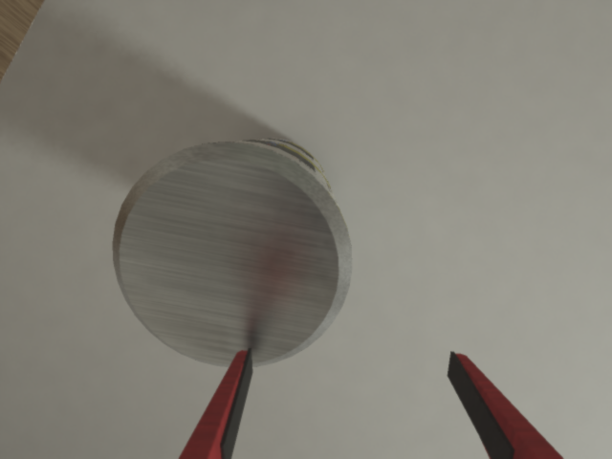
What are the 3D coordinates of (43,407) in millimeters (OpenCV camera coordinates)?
(-193, 131, 252)

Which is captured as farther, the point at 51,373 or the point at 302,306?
the point at 51,373

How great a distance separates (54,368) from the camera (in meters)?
0.243

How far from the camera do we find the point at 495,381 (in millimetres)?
242

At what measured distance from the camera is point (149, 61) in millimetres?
189

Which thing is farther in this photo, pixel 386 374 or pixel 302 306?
pixel 386 374

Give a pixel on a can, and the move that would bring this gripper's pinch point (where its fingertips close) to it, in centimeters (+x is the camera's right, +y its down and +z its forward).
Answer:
(234,251), offset (-3.0, -3.0, -0.4)

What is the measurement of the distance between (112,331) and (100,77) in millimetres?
161

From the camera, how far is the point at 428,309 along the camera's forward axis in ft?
0.747

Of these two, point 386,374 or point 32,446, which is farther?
point 32,446

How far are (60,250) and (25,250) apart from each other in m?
0.023

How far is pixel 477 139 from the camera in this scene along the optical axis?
19.8 centimetres

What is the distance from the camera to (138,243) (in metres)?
0.089

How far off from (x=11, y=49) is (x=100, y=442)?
1240 mm

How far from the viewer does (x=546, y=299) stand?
0.738 feet

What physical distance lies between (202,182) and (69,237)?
18.3 cm

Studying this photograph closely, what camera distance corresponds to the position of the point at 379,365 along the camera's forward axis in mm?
240

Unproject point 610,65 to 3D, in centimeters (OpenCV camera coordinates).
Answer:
(16.7, -9.0, 18.7)
